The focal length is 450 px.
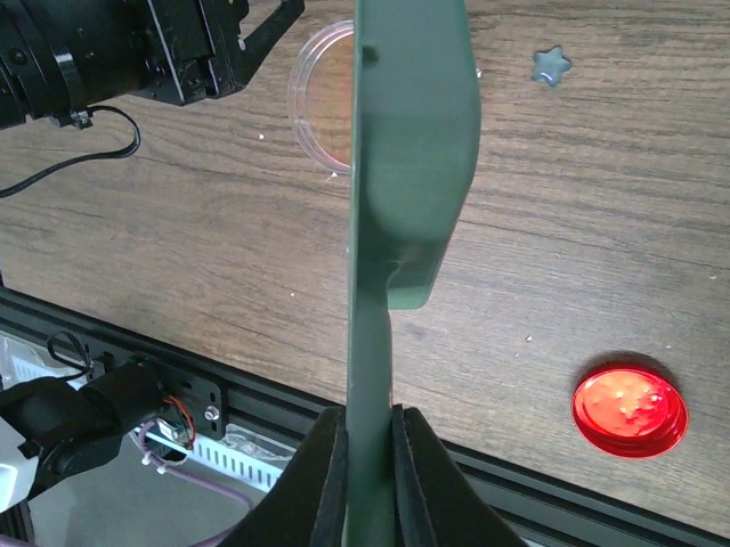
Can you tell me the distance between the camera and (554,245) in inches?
11.16

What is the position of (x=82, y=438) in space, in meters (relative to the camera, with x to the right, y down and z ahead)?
(-0.231, 0.136, 0.363)

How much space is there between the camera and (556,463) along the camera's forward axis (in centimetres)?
32.4

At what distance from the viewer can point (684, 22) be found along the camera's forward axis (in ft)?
0.750

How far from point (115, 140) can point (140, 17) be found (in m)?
0.250

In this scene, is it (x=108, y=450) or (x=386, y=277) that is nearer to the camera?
(x=386, y=277)

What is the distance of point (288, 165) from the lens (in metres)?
0.345

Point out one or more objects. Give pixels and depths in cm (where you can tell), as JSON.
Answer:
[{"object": "lid", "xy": [631, 407], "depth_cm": 29.0}, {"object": "jar", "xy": [318, 96]}, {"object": "loose blue star candy", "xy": [551, 65], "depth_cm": 25.6}, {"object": "dark green scoop", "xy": [406, 137], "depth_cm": 8.1}]

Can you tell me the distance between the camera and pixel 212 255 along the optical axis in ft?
1.315

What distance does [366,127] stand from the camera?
7.9 cm

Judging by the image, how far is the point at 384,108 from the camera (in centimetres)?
8.0

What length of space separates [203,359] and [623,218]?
1.250 feet

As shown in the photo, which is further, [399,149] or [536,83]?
[536,83]

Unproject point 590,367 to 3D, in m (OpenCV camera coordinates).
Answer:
(0.152, 0.063, 0.295)

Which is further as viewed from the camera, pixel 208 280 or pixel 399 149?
pixel 208 280

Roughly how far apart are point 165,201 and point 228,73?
8.68 inches

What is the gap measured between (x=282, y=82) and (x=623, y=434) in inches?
13.58

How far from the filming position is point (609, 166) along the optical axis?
25.9 centimetres
